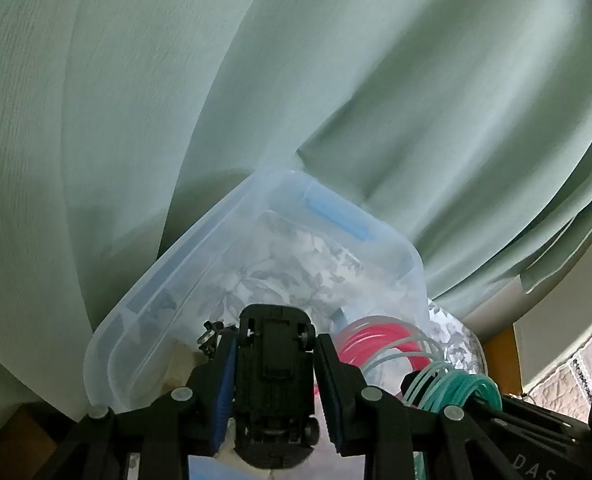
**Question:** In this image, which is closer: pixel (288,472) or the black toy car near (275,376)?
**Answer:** Should be the black toy car near (275,376).

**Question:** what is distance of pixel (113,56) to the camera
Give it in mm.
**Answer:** Pixel (113,56) sits about 117mm away.

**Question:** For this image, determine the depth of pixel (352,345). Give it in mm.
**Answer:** Looks like 149mm.

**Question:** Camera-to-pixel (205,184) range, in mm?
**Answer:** It's about 411mm away.

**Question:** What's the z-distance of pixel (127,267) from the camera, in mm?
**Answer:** About 291mm from the camera.

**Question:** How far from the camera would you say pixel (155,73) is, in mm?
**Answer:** I'd estimate 159mm.

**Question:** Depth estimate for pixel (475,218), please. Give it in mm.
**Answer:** That's 417mm.

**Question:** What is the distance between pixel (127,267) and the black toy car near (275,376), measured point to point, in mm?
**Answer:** I'd say 278mm.

